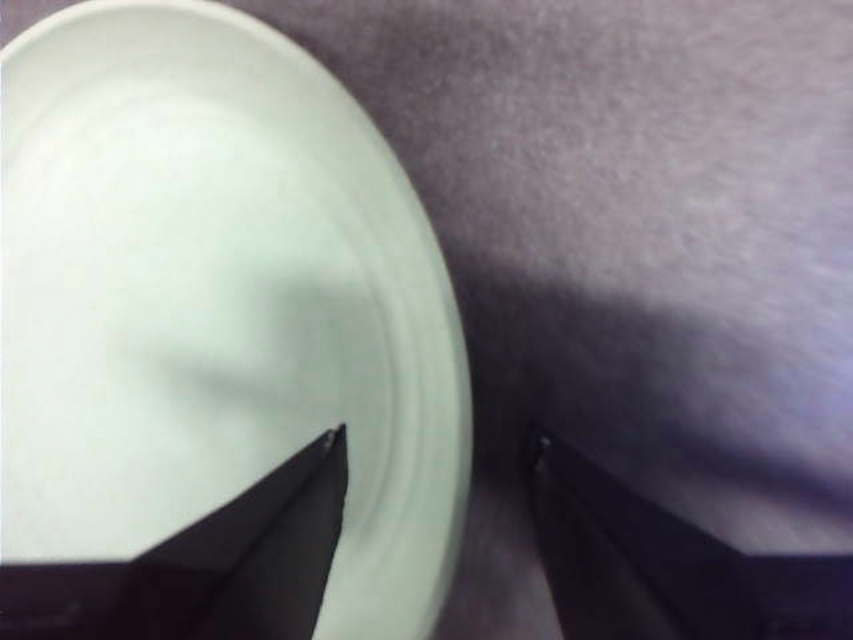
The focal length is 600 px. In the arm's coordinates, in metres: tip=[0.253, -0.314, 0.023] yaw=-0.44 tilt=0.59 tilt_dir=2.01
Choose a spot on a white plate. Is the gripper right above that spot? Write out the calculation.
White plate: at (227, 286)
Going straight down, the gripper lands at: (436, 443)
Error right in the picture ~ -0.058 m
Error up in the picture ~ 0.037 m
Picture right, in the arm's axes = (cos(yaw), sin(yaw)) = (cos(-0.44), sin(-0.44)) = (0.905, -0.426)
Picture up, in the arm's axes = (-sin(yaw), cos(yaw)) = (0.426, 0.905)
Move = error right * picture right + error up * picture up = -0.058 * (0.905, -0.426) + 0.037 * (0.426, 0.905) = (-0.037, 0.058) m
Goal = tip + move = (0.253, -0.314) + (-0.037, 0.058) = (0.216, -0.256) m
Distance to move = sqrt((-0.037)**2 + 0.058**2) = 0.069 m
Lined up (within 0.02 m)? 0.069 >= 0.02, so no
